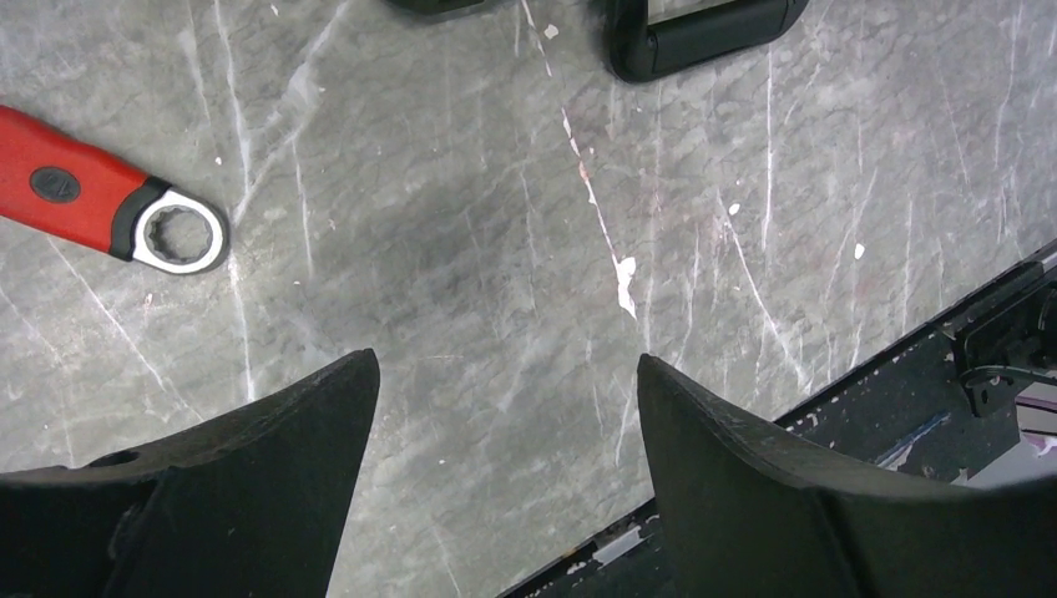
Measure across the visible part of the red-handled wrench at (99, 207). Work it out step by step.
True size: about 3.4 cm
Opposite edges: (82, 244), (121, 161)
Size in pixels = sqrt((121 - 82)^2 + (244 - 161)^2) = 92 px
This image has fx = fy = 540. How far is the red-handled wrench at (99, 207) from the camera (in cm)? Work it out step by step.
Distance from the camera = focal length * true size / size in pixels = 540 * 3.4 / 92 = 20.0 cm
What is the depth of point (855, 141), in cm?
34.2
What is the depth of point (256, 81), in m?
0.22
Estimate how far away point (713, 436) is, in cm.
8.9
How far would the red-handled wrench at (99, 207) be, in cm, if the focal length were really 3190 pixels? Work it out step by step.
Distance from the camera = focal length * true size / size in pixels = 3190 * 3.4 / 92 = 117.9 cm
